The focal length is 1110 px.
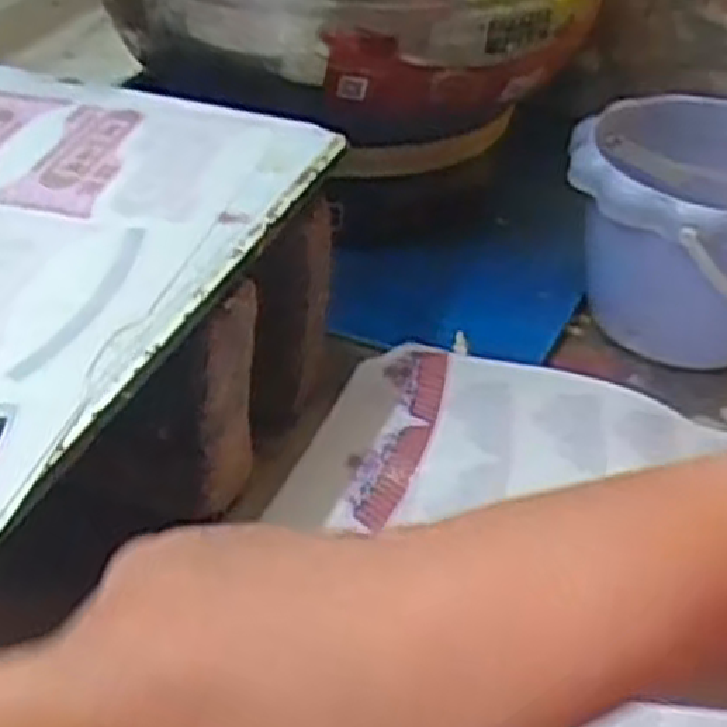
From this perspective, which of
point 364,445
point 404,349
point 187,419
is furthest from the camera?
point 404,349

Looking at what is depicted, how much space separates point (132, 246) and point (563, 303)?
325 mm

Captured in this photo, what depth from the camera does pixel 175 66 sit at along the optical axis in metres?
0.631

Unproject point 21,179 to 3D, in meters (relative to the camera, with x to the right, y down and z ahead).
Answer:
(-0.156, -0.084, 0.500)

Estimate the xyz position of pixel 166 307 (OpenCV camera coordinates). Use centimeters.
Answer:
(-7.6, -2.2, 42.7)

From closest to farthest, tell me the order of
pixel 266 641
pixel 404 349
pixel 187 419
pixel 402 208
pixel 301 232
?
pixel 266 641 < pixel 187 419 < pixel 301 232 < pixel 404 349 < pixel 402 208

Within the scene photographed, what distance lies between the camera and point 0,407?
0.376 m

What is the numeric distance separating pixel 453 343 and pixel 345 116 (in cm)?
14.7

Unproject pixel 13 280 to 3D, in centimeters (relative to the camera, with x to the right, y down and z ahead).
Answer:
(-14.0, -3.3, 43.6)

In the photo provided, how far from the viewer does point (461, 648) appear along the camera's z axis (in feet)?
0.713

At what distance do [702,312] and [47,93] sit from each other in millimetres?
379

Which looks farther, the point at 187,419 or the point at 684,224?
the point at 684,224

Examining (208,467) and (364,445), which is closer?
(208,467)

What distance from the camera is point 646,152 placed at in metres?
0.690

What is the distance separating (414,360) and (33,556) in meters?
0.248

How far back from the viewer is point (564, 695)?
0.226 meters

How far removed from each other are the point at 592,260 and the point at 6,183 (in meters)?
0.343

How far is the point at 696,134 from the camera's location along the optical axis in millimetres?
692

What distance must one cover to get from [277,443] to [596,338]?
0.706ft

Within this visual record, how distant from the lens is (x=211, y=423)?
18.57 inches

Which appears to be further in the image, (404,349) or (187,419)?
(404,349)

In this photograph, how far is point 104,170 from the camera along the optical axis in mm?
509

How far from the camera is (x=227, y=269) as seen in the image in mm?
453
